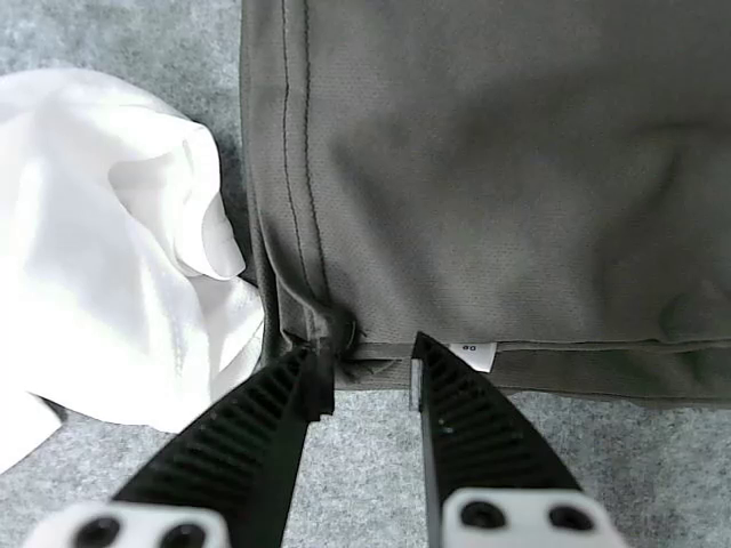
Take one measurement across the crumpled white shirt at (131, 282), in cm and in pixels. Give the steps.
Actual size ≈ 10.3 cm
Endpoints: (131, 86), (131, 424)
Size in the image = 424 − 86 = 338 px
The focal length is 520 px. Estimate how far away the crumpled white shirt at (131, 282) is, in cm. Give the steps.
Depth = focal length × actual size / size in the image = 520 × 10.3 / 338 = 15.8 cm
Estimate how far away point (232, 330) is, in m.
0.182
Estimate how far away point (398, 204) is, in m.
0.163
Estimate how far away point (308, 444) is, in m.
0.203
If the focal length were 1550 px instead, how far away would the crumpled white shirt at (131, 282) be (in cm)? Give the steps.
Depth = focal length × actual size / size in the image = 1550 × 10.3 / 338 = 47.2 cm
